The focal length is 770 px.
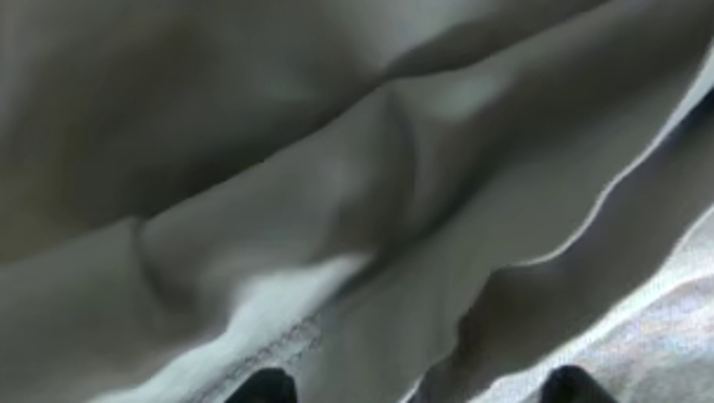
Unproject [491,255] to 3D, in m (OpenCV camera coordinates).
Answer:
(0.022, 0.008, 0.122)

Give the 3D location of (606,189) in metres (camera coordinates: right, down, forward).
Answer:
(0.039, -0.002, 0.117)

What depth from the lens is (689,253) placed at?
12.8 centimetres

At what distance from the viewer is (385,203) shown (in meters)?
0.121

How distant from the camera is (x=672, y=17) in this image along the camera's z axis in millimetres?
109

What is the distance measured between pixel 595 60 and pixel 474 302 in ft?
0.146

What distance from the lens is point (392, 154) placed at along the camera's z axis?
118 millimetres

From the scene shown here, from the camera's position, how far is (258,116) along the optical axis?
0.118 meters

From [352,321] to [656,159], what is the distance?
0.057 m

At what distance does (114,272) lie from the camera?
0.398 feet

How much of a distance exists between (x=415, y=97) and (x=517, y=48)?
17 millimetres

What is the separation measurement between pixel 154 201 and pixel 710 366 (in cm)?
10.2

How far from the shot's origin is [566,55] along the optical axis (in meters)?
0.113

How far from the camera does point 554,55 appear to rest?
0.370 ft

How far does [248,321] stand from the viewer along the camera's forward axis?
12.5 cm

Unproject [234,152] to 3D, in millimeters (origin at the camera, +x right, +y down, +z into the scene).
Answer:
(-19, -8, 121)

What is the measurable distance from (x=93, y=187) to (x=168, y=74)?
0.022 meters

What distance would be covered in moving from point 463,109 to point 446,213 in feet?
0.058
